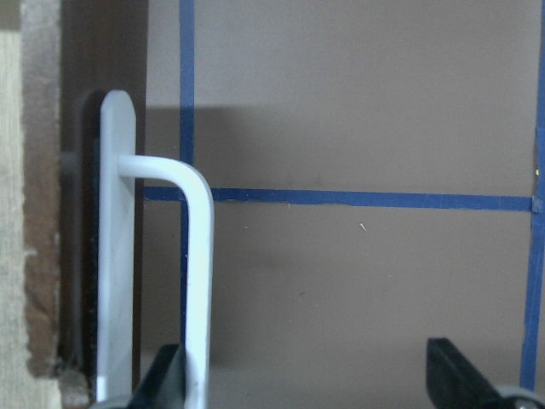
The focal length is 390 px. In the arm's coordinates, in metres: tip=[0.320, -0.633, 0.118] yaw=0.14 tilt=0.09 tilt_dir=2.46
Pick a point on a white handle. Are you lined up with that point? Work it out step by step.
White handle: at (122, 165)
Spot straight below the gripper: (302, 284)
Gap right in the image ≈ -0.059 m
Gap up in the image ≈ 0.074 m
Image right, in the arm's axes = (cos(yaw), sin(yaw)) = (cos(0.14), sin(0.14)) = (0.990, 0.140)
Image up, in the arm's axes = (-sin(yaw), cos(yaw)) = (-0.140, 0.990)
Move = gap right · image right + gap up · image up = -0.059 · (0.990, 0.140) + 0.074 · (-0.140, 0.990) = (-0.069, 0.065) m
Target = tip + move = (0.320, -0.633) + (-0.069, 0.065) = (0.251, -0.568) m
Distance to move = √((-0.069)² + 0.065²) = 0.095 m
Lined up (within 0.02 m)? 0.095 ≥ 0.02, so no
